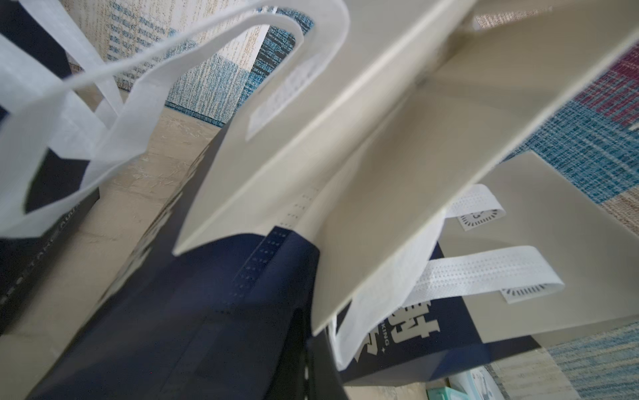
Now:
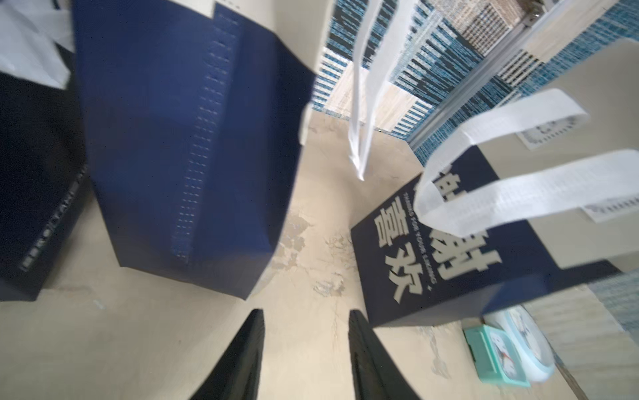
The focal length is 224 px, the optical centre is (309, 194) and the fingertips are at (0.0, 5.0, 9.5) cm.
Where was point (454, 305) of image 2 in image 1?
[407, 369]
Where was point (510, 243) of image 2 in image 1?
[447, 315]
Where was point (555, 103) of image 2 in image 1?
[480, 197]
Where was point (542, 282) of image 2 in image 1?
[485, 351]
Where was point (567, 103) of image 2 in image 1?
[490, 198]
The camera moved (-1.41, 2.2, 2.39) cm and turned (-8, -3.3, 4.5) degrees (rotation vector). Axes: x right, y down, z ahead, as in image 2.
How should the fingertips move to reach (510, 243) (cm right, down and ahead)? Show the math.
In image 1: (447, 315)
Lens distortion: small
With the camera's turn undone = (447, 315) rotated by (8, 3.3, -4.5) degrees = (464, 270)
Disparity in x = 464 - 510 = -46 px
Pixels from centre = 464 - 309 = 155 px
Depth = (focal length * move right - pixels from centre * move ahead) / disparity = (224 * (-1.41) - 155 * 2.39) / (-46) = (-315.84 - 370.45) / (-46) = -686.29 / (-46) = 14.9 cm
Right of the camera: about 13.5 cm
Down from the camera: about 3.1 cm
From the fingertips = (right, down, depth) - fingertips = (13.5, 3.1, 14.9) - (0.0, 5.0, 9.5) = (13.5, -1.9, 5.4) cm
Would the fingertips close on that exact spot? no
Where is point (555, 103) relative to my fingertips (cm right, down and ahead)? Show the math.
In image 1: (480, 197)
Lens distortion: small
With the camera's turn undone = (480, 197) rotated by (8, 3.3, -4.5) degrees = (502, 150)
Disparity in x = 502 - 555 = -53 px
Pixels from centre = 502 - 309 = 193 px
Depth = (focal length * move right - pixels from centre * move ahead) / disparity = (224 * (-1.41) - 193 * 2.39) / (-53) = (-315.84 - 461.27) / (-53) = -777.11 / (-53) = 14.7 cm
Right of the camera: about 16.3 cm
Down from the camera: about -5.6 cm
From the fingertips = (right, down, depth) - fingertips = (16.3, -5.6, 14.7) - (0.0, 5.0, 9.5) = (16.3, -10.6, 5.2) cm
Would the fingertips close on that exact spot? no
